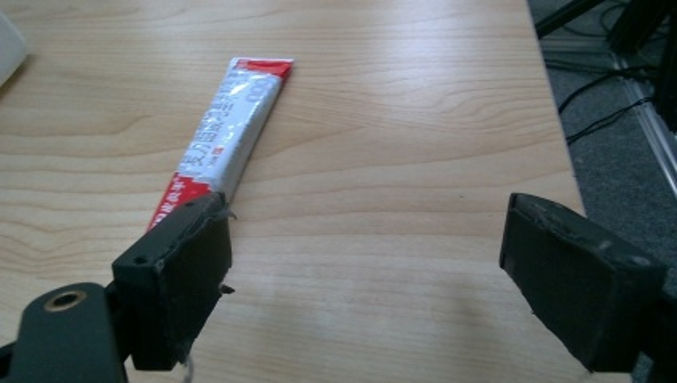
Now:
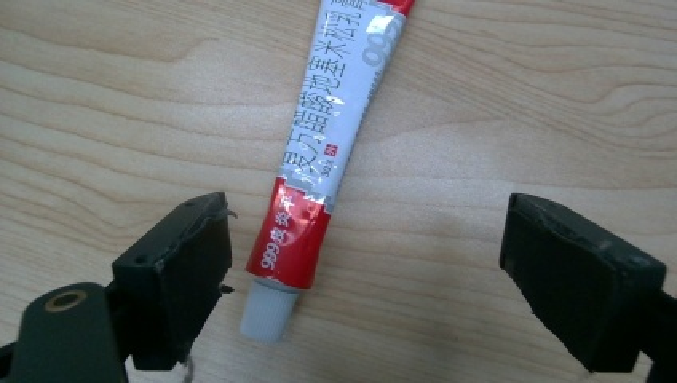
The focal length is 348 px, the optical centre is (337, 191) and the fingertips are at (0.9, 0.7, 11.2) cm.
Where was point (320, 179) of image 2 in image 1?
[207, 168]
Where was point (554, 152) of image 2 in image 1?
[410, 140]
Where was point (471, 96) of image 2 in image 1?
[338, 117]
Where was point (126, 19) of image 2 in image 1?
[87, 115]
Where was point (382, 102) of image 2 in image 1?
[271, 132]
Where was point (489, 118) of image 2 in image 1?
[354, 128]
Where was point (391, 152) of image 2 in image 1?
[279, 161]
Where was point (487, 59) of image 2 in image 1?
[347, 95]
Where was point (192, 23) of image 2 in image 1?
[134, 110]
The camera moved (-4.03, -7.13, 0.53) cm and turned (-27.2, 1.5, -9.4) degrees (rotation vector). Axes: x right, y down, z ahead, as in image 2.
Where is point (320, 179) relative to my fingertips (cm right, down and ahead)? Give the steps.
Match in image 1: (207, 168)
Lens distortion: small
Without the rotation = (207, 168) rotated by (27.2, -1.5, 9.4) degrees = (193, -47)
Parallax in y = -47 - 179 = -226 px
Pixels from centre = -47 - 191 = -238 px
Depth = (focal length × move down - pixels from centre × move ahead) / parallax = (348 × (-7.13) - (-238) × 0.53) / (-226) = (-2481.24 - (-126.14)) / (-226) = -2355.1 / (-226) = 10.4 cm
Right of the camera = (x - centre x) × depth / focal length = (320 - 337) × 10.4 / 348 = -0.5 cm
Down from the camera = (y - centre y) × depth / focal length = (179 - 191) × 10.4 / 348 = -0.4 cm
Offset = (right, down, depth) - fingertips = (-0.5, -0.4, 10.4) - (0.9, 0.7, 11.2) = (-1.4, -1.1, -0.8) cm
Would the fingertips close on that exact spot? maybe
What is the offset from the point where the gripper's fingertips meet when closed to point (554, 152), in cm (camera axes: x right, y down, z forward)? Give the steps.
Match in image 1: (410, 140)
Lens distortion: small
Without the rotation = (410, 140) rotated by (27.2, -1.5, 9.4) degrees = (439, -39)
Parallax in y = -39 - 152 = -191 px
Pixels from centre = -39 - 191 = -230 px
Depth = (focal length × move down - pixels from centre × move ahead) / parallax = (348 × (-7.13) - (-230) × 0.53) / (-191) = (-2481.24 - (-121.9)) / (-191) = -2359.34 / (-191) = 12.4 cm
Right of the camera = (x - centre x) × depth / focal length = (554 - 337) × 12.4 / 348 = 7.7 cm
Down from the camera = (y - centre y) × depth / focal length = (152 - 191) × 12.4 / 348 = -1.4 cm
Offset = (right, down, depth) - fingertips = (7.7, -1.4, 12.4) - (0.9, 0.7, 11.2) = (6.8, -2.1, 1.2) cm
Would the fingertips close on that exact spot? no
